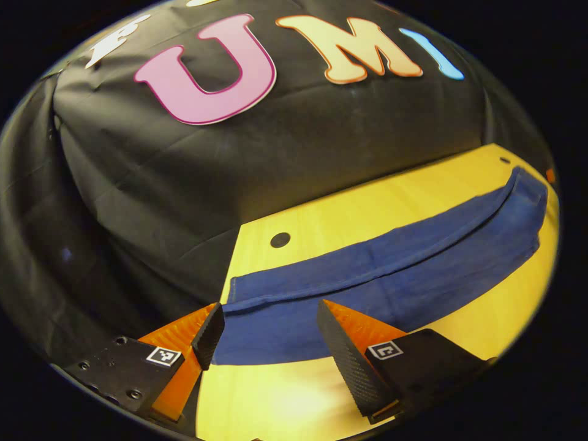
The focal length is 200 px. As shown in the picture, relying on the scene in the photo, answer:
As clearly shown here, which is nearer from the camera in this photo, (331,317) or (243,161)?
(331,317)

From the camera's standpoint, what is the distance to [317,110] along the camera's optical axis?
346mm

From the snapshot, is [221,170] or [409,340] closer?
[409,340]

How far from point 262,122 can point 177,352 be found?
1.379 feet

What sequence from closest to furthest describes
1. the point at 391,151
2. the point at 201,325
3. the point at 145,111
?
the point at 201,325 → the point at 145,111 → the point at 391,151

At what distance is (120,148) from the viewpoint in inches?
11.31

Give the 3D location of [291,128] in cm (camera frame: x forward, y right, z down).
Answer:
(36.9, 0.0, -21.7)

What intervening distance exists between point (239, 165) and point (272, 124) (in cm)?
12.7

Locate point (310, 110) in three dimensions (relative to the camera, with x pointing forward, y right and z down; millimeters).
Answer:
(345, 42, -256)

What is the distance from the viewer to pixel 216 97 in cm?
28.6

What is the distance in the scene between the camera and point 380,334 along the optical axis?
8.4 cm

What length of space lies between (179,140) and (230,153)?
4.76 inches

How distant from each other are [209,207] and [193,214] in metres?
0.06

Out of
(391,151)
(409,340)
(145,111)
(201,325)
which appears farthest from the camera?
(391,151)

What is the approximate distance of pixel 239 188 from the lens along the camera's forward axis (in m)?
0.44

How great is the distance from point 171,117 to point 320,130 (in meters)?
0.31

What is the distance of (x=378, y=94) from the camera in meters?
0.31

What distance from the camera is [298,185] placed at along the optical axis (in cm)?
44.6

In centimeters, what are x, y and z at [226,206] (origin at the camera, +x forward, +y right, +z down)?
(47.1, -17.0, -4.2)

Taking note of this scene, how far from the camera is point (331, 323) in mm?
111

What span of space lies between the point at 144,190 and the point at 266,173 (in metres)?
0.32

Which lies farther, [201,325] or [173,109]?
[173,109]

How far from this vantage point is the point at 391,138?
0.38 m
